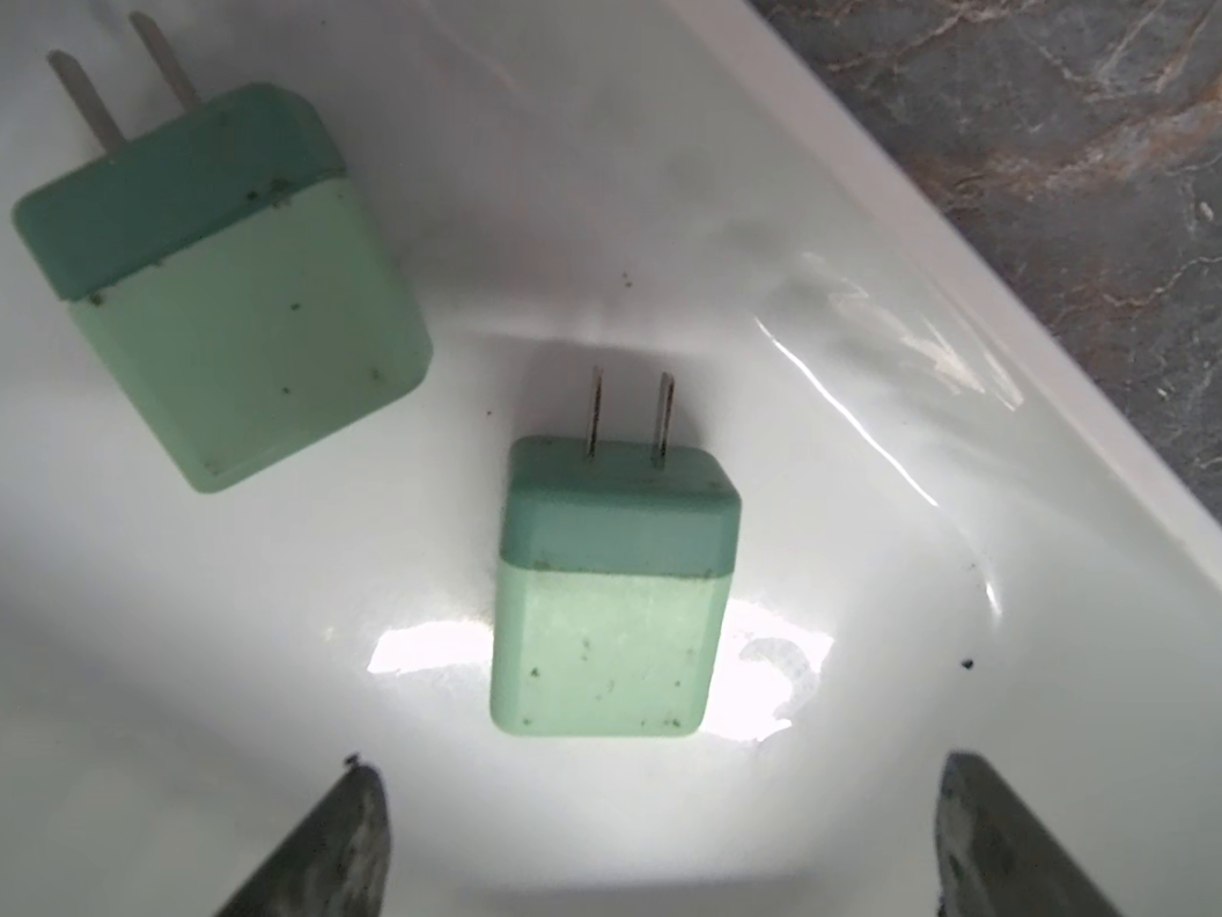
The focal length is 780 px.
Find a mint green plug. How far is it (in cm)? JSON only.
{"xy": [213, 257], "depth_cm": 11.1}
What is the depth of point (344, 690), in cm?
15.6
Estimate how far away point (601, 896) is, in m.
0.18
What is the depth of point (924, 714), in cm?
18.2
